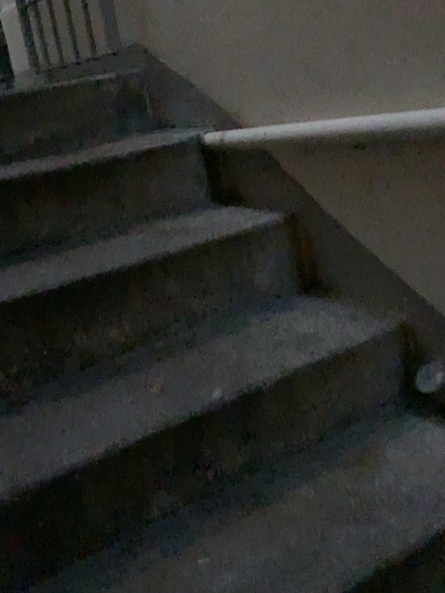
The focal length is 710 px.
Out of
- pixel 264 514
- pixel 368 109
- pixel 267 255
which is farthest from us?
pixel 267 255

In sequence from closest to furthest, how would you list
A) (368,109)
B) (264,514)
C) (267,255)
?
(264,514) → (368,109) → (267,255)

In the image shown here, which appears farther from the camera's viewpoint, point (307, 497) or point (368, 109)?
point (368, 109)

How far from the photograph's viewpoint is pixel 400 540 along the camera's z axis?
106 cm

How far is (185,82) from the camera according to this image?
6.17 feet

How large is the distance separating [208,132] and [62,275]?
1.86ft

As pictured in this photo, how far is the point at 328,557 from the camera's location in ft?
3.38

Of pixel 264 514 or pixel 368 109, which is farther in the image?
pixel 368 109

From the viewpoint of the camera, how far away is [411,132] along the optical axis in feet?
3.86

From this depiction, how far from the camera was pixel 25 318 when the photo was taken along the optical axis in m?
1.31

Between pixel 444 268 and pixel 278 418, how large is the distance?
0.40 metres

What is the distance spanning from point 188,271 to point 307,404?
39cm

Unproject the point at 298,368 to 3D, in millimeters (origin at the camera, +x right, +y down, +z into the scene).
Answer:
(136, 130, 1271)

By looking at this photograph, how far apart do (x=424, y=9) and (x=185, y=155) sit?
779 mm

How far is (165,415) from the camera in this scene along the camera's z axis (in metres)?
1.16

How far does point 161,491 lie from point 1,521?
269 millimetres

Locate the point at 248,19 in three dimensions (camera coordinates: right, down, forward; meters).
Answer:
(0.05, -0.60, 1.55)

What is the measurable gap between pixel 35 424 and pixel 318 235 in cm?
76

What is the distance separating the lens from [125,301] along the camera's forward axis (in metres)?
1.42

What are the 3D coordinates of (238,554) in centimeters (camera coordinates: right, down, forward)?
(2, 39, 106)

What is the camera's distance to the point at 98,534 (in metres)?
1.11

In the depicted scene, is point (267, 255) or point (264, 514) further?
point (267, 255)

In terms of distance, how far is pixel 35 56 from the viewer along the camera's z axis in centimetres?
266
